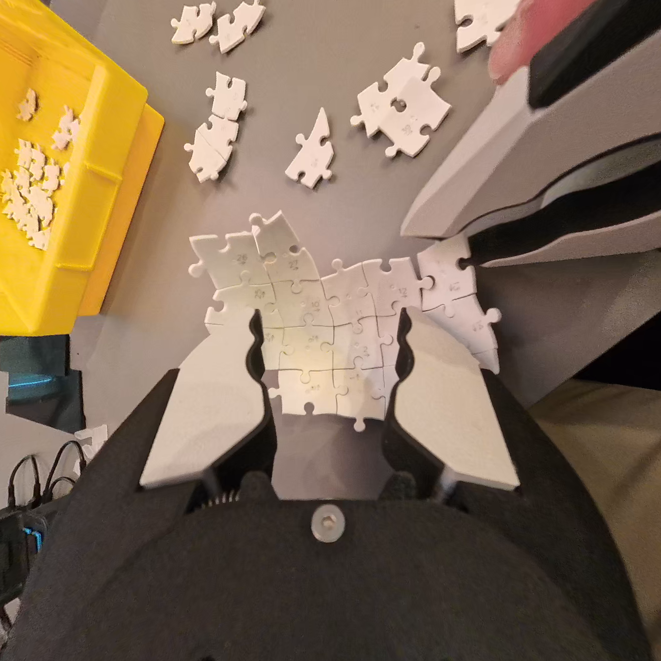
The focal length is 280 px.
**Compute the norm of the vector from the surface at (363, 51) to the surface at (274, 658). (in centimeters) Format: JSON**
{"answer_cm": 23.2}

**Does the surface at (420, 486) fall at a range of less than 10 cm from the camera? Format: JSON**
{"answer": true}

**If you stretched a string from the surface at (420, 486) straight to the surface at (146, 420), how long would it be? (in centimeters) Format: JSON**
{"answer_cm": 7.1}

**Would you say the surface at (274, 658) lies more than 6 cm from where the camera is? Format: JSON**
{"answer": false}

